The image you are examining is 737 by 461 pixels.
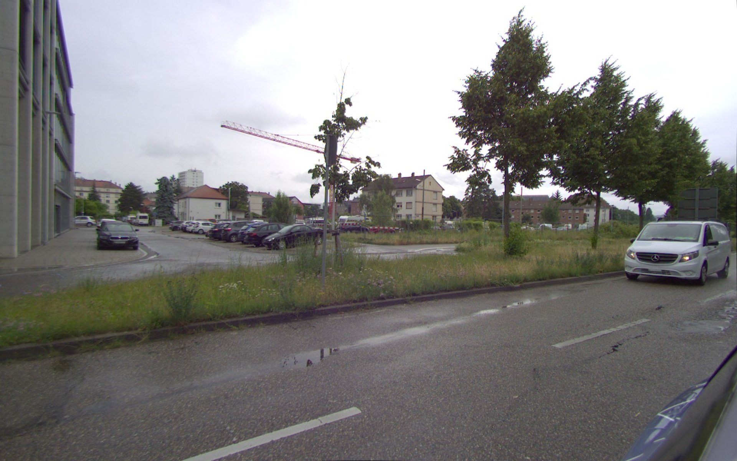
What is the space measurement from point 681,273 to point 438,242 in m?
17.2

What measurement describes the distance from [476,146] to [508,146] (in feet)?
6.43

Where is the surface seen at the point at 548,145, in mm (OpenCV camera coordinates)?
(6681, -2794, 13759)

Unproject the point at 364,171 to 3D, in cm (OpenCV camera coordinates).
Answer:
(2, -150, 1082)

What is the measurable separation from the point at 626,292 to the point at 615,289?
477 mm

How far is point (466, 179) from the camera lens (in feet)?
57.9

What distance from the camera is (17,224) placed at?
1730 cm

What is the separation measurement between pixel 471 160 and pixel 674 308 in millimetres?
10313

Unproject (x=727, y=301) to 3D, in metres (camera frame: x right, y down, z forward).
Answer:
(7.79, 1.55, 8.16)

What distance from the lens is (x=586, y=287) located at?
990cm

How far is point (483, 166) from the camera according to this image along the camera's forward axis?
54.7 ft

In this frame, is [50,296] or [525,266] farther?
[525,266]

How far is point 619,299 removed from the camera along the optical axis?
8.21 meters

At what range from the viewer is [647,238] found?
39.3 ft

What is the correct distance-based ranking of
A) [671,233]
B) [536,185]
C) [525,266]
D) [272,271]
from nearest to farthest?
[272,271] → [525,266] → [671,233] → [536,185]

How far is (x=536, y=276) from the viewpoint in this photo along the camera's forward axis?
10.4 meters

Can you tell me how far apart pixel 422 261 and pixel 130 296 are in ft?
26.2

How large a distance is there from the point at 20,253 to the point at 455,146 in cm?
2024

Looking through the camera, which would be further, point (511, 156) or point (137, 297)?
point (511, 156)

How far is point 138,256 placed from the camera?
682 inches

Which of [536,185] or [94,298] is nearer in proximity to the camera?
[94,298]

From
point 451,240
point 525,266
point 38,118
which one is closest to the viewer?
point 525,266

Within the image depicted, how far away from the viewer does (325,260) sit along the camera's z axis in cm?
900
